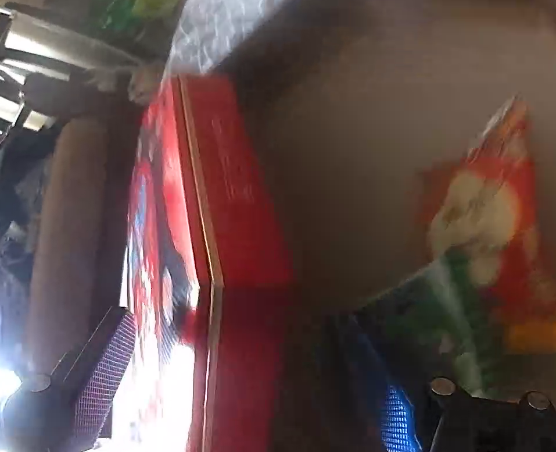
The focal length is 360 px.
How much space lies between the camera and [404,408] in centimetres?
7.4

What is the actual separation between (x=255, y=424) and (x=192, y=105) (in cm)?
12.5

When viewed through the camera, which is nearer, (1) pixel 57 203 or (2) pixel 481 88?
(2) pixel 481 88

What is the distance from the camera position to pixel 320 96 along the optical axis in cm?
20.2

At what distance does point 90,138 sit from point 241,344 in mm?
863

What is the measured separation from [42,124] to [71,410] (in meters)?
1.064

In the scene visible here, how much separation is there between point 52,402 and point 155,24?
1444 mm

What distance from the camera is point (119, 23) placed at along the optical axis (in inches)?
48.08

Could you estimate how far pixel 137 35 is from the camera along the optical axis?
3.981 feet

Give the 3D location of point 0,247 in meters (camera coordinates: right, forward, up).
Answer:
(-0.712, 0.720, -0.062)

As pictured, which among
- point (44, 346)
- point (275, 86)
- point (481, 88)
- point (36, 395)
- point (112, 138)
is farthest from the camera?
point (112, 138)

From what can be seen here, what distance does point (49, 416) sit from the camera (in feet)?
0.199

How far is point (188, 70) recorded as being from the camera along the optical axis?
37.5cm

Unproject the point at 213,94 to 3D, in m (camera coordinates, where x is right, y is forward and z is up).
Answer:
(-0.028, 0.152, 0.059)

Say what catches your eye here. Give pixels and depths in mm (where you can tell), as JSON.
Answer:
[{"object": "green packet", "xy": [438, 303]}, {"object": "open container", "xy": [363, 134], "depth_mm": 178}, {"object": "red snack packet", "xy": [497, 216]}]

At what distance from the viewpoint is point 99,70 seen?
1.169 metres

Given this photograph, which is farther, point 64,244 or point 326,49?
point 64,244

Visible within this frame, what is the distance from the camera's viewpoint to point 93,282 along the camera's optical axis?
2.525 ft
